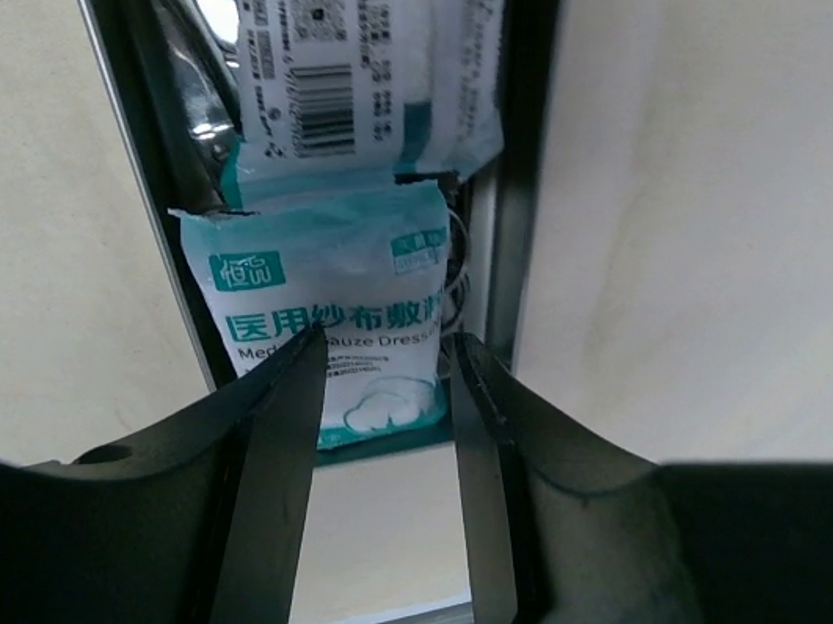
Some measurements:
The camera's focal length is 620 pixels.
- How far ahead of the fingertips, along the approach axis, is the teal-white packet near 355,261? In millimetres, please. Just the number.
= 8
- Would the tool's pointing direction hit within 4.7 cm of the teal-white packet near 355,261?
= Yes.
